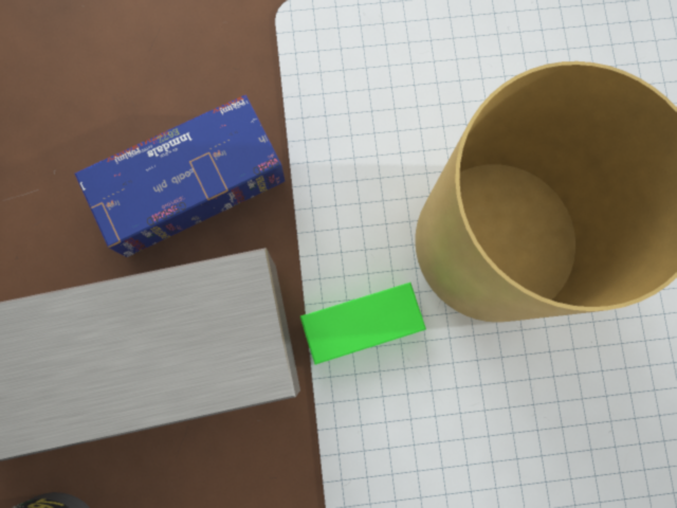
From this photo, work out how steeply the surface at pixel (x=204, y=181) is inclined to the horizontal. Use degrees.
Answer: roughly 0°
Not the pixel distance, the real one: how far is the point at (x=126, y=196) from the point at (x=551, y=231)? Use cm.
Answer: roughly 21 cm
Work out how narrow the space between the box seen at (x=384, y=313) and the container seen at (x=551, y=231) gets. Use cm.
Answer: roughly 1 cm
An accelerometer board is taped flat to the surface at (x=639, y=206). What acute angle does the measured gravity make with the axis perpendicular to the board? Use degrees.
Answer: roughly 89°
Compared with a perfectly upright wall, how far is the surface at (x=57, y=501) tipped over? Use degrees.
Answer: roughly 0°
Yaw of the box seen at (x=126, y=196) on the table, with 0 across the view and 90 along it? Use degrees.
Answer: roughly 27°
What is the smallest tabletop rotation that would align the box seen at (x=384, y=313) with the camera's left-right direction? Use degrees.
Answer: roughly 17°
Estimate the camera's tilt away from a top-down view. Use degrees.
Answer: roughly 9°
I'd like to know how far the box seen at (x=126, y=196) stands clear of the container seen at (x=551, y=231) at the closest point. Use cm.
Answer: roughly 7 cm
